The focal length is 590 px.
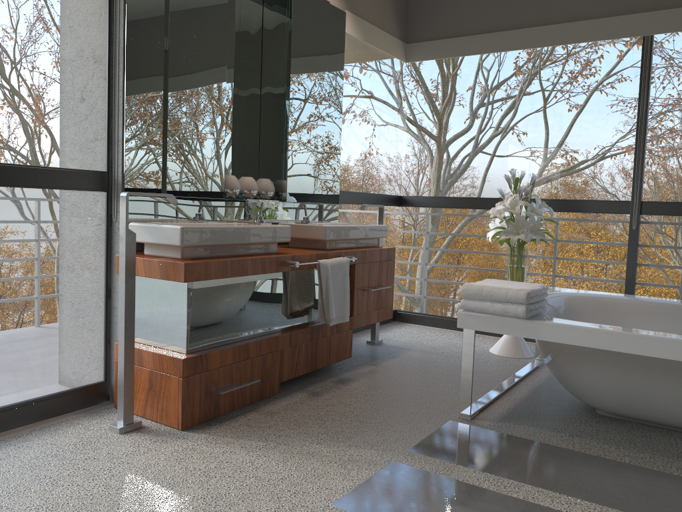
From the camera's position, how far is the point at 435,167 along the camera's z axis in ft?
60.4

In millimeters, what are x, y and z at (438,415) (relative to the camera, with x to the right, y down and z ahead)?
(459, 779, 2781)

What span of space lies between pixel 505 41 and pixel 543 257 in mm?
4093

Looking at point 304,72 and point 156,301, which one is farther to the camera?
point 304,72

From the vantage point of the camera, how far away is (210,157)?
3.11 m

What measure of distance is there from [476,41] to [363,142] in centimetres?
223

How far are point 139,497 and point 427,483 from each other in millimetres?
975

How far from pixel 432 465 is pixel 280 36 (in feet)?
8.71

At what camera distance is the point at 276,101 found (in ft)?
12.1

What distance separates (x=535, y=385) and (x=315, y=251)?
146cm

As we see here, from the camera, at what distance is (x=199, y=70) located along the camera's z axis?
300cm

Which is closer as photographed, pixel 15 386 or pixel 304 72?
pixel 304 72

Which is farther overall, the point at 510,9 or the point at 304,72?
the point at 510,9

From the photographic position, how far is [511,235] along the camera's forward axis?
12.8ft

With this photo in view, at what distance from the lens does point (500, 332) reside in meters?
2.64

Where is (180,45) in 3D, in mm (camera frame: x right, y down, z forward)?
(-784, -1003, 2890)

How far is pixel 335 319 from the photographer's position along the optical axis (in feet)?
10.6

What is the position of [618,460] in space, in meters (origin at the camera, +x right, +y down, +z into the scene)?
(1.10, 0.83, 2.35)

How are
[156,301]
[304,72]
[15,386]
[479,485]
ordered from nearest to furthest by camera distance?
[479,485] → [156,301] → [304,72] → [15,386]

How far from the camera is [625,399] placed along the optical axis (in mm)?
2673

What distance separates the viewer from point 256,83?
371 cm

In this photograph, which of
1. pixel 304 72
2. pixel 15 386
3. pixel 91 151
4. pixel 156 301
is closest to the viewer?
pixel 156 301

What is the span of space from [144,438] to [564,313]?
2356 mm
